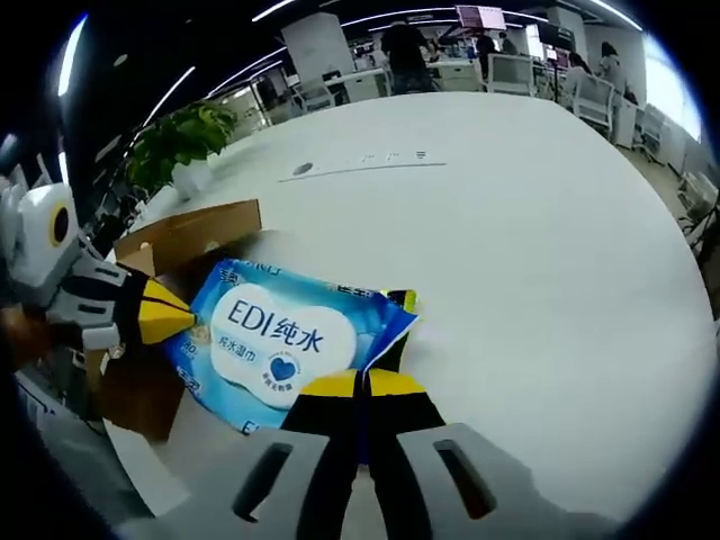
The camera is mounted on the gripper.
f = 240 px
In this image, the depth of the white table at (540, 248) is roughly 6.7 inches.
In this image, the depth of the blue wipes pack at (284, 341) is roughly 5.4 inches.
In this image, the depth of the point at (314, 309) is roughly 5.8 inches.
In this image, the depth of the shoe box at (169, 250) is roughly 6.3 inches.
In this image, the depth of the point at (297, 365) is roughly 5.0 inches.
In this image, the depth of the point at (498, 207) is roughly 8.4 inches.
